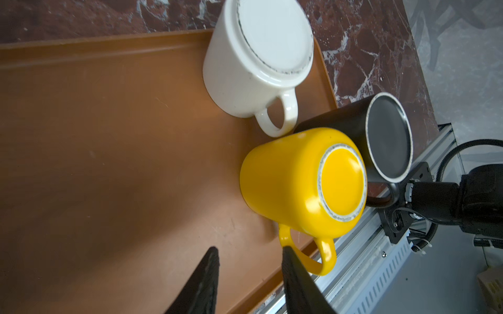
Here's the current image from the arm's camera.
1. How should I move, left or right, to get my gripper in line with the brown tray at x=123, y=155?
left
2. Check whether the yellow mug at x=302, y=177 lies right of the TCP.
yep
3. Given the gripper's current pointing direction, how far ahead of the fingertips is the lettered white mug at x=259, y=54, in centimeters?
roughly 8.2cm
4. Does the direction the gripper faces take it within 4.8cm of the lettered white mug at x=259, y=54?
nope
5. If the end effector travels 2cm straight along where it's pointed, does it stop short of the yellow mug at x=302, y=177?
yep
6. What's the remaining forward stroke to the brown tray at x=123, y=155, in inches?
roughly 3.0in
